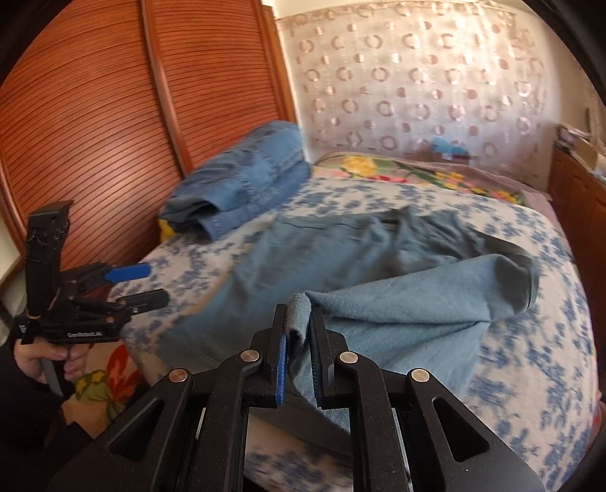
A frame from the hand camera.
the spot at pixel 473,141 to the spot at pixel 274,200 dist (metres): 1.93
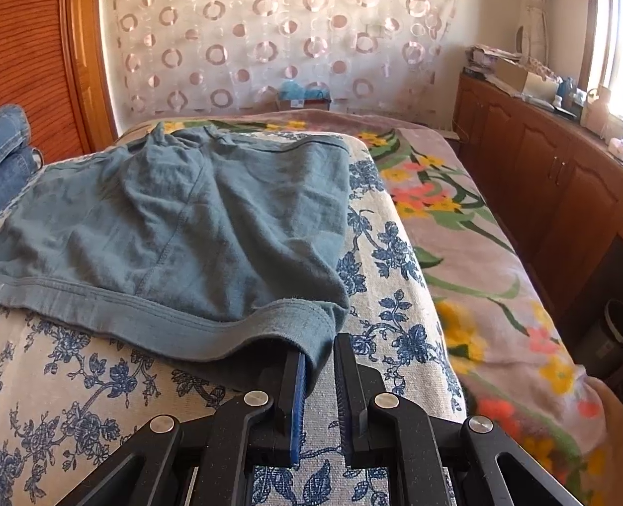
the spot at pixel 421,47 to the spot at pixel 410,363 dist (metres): 2.03
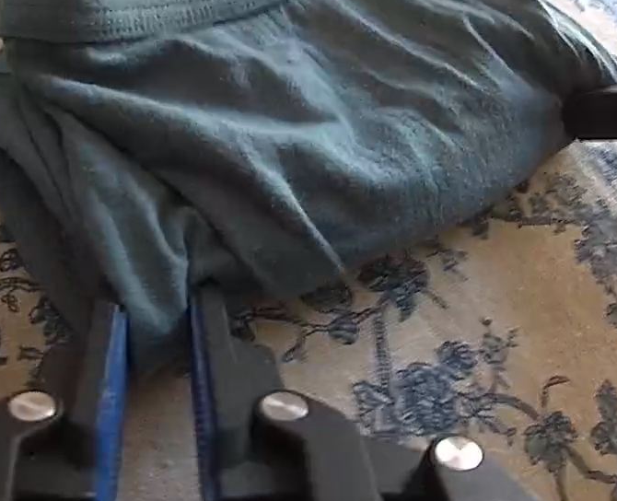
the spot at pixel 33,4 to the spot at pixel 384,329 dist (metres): 0.13
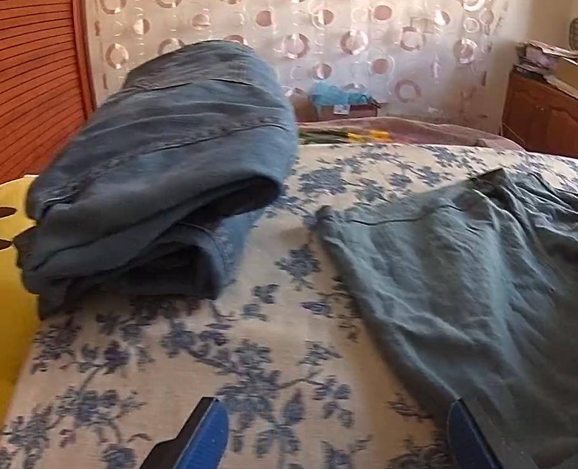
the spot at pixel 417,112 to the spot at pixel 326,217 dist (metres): 2.04
